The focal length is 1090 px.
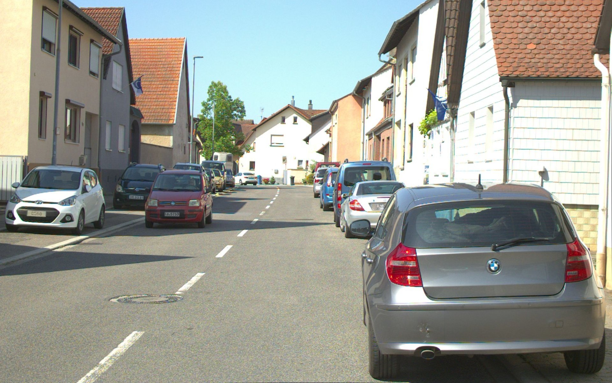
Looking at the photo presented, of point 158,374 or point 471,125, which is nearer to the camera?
point 158,374

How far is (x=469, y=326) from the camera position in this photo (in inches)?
290

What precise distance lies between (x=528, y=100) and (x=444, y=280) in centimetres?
1386

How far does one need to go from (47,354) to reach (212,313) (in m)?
2.85

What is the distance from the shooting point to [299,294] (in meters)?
13.6

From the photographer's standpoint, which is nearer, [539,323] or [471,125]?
[539,323]

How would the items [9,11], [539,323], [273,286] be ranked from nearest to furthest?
[539,323]
[273,286]
[9,11]

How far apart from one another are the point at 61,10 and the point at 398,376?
3238 cm

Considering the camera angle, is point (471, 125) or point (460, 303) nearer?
point (460, 303)

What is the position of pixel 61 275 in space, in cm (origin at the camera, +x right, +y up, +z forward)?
(-356, -128, 1601)

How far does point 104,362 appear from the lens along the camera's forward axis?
8.88 m

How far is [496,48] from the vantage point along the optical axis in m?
24.1

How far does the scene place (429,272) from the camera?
744 centimetres

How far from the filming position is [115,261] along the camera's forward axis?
1809cm

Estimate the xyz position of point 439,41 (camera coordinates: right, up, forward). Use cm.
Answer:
(485, 521, 3909)

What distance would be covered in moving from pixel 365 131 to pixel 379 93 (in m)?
8.70

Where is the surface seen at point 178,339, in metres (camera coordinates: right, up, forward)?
(-1.16, -1.39, 10.11)

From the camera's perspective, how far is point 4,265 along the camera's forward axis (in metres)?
17.1

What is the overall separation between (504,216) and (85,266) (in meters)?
10.8

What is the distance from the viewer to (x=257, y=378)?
26.6 ft

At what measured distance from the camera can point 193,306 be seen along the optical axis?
12244 mm

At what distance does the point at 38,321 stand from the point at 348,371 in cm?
401

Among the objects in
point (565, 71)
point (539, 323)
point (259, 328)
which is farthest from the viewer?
point (565, 71)
